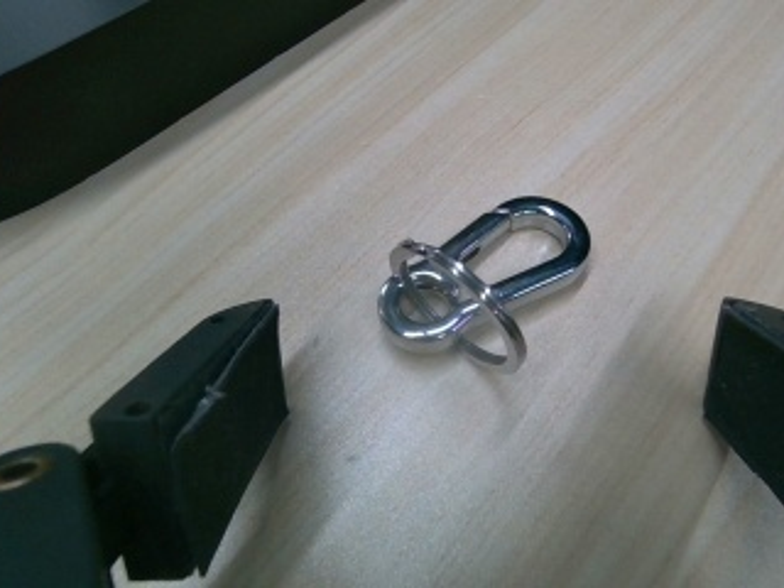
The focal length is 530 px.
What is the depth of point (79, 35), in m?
0.107
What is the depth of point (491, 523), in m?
0.091
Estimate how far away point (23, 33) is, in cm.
15.5
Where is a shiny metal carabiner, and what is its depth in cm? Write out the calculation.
Pixel: (427, 334)
Opposite edges: (392, 253), (549, 292)
Apparent size = √((549 − 392)² + (292 − 253)²) = 162 px
Actual size ≈ 3.4 cm
Depth = focal length × actual size / apparent size = 530 × 3.4 / 162 = 11.1 cm
